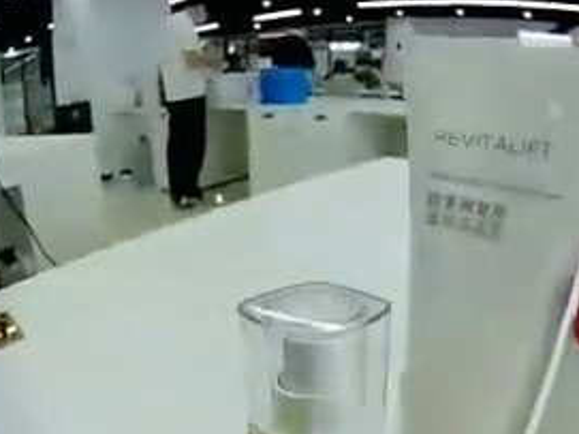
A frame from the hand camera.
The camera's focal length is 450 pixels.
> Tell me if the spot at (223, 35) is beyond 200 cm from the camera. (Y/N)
Y
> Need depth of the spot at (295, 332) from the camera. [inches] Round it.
I'd estimate 3 in.
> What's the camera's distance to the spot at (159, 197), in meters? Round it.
It's roughly 3.86 m from the lens.
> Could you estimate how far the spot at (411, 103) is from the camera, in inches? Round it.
Approximately 5 in.
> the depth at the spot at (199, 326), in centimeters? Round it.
Close to 34 cm.
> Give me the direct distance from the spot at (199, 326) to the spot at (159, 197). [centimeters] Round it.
roughly 370 cm
